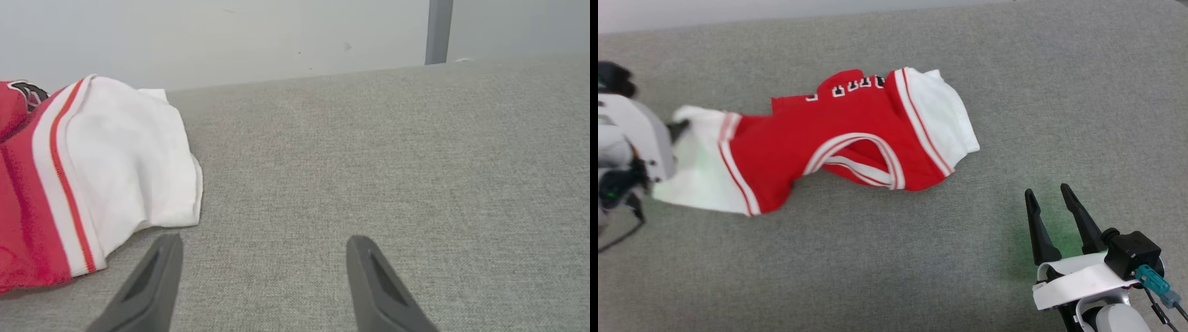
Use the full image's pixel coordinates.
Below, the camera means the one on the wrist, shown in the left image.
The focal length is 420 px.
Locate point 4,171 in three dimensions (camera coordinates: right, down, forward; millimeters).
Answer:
(-137, 2, 183)

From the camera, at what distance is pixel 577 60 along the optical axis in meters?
0.357

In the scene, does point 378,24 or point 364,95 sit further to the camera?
point 378,24

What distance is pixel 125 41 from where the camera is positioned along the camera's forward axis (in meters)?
0.567

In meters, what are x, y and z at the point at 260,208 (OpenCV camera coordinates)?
(-0.019, 0.023, 0.219)

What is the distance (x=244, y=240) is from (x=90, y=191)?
0.079m

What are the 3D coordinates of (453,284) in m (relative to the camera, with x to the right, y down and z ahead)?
(0.064, 0.048, 0.176)

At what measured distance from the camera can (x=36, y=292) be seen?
0.613 feet

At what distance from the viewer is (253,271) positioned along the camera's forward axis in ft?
0.615

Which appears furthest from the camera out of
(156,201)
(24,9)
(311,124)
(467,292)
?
(24,9)

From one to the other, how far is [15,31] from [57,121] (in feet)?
1.550

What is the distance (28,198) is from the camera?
0.186 metres

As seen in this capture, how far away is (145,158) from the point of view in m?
0.215

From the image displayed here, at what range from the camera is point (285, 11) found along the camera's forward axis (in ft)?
1.812

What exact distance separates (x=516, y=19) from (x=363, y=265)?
61.8 centimetres

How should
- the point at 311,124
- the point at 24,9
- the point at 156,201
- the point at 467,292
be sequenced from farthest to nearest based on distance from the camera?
1. the point at 24,9
2. the point at 311,124
3. the point at 156,201
4. the point at 467,292

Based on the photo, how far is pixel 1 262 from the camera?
17.1 centimetres

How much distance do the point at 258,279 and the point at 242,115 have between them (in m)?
0.160

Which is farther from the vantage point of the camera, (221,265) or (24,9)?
(24,9)

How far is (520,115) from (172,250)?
0.845 ft

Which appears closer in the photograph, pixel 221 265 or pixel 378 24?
pixel 221 265

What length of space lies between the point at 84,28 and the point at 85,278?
1.570ft

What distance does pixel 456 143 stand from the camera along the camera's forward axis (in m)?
0.257
